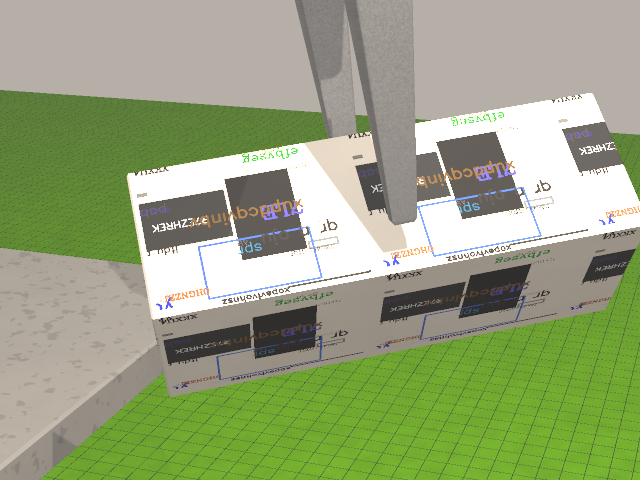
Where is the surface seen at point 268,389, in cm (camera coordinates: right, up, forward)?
(-11.2, -32.5, 255.0)

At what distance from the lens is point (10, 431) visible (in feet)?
2.268

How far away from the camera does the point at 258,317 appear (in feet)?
1.544

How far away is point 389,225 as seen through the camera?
476 millimetres

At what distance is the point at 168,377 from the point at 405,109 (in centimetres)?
15.8

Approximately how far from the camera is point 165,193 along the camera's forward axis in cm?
48.1

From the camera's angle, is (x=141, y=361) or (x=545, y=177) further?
(x=141, y=361)

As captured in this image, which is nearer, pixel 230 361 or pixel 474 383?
pixel 230 361

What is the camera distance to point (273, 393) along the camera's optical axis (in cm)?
253.0

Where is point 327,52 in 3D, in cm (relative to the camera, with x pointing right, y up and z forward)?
(0.3, 8.7, 54.5)

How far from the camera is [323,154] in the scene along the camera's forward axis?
1.617ft

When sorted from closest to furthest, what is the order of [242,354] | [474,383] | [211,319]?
1. [211,319]
2. [242,354]
3. [474,383]

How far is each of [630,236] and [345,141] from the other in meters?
0.125

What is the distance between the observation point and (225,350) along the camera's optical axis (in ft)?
1.607

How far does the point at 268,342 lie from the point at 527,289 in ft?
0.375

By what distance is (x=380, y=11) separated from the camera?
0.420m

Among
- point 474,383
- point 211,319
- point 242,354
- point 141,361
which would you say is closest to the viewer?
point 211,319

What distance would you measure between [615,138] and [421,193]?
451.3 centimetres

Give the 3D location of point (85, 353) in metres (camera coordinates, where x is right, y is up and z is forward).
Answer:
(-0.160, -0.078, 0.800)

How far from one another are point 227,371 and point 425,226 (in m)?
0.109

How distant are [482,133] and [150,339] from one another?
39.1cm

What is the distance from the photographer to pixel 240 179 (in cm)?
48.6
